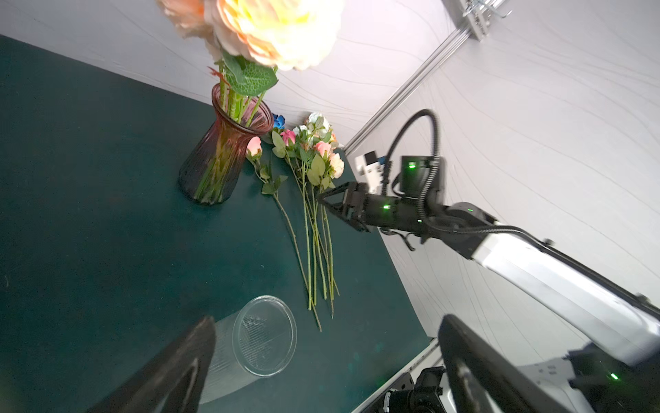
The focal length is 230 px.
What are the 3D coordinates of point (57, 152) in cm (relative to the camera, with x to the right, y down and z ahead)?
(-42.0, -6.6, 36.1)

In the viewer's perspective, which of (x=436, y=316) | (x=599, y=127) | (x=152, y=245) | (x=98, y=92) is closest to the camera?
(x=152, y=245)

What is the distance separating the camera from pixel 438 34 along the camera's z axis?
0.721m

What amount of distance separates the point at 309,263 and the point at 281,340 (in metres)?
0.298

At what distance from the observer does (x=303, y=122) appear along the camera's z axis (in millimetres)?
827

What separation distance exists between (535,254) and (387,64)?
657 millimetres

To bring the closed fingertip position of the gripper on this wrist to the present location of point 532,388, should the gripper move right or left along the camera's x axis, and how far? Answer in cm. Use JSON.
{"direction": "right", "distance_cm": 5.8}

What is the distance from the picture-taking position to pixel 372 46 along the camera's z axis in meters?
0.681

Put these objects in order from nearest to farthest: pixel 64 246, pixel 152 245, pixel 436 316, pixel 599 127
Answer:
pixel 64 246 → pixel 152 245 → pixel 599 127 → pixel 436 316

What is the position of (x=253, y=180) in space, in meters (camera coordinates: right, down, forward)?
(-0.182, -0.044, 0.585)

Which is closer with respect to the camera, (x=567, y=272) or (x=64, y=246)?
(x=567, y=272)

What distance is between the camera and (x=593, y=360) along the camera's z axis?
0.295 m

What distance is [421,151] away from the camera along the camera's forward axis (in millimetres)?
804

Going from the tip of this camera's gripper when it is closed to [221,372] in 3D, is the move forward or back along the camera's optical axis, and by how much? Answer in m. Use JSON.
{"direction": "forward", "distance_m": 0.145}

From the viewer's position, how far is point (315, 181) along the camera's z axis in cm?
68.3

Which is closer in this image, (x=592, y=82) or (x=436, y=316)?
(x=592, y=82)

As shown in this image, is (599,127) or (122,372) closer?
(122,372)

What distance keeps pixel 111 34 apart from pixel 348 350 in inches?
30.45

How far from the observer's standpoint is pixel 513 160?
0.617 m

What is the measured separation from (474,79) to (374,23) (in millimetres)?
350

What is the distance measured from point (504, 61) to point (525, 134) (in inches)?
8.47

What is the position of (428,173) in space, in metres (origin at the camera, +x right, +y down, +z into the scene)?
(0.163, -0.037, 0.366)

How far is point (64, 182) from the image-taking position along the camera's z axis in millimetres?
347

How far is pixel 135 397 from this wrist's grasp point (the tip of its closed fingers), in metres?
0.059

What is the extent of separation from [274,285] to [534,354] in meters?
0.635

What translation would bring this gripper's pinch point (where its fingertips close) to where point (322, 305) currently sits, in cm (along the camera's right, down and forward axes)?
(-0.6, 17.3, 42.6)

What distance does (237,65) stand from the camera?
185mm
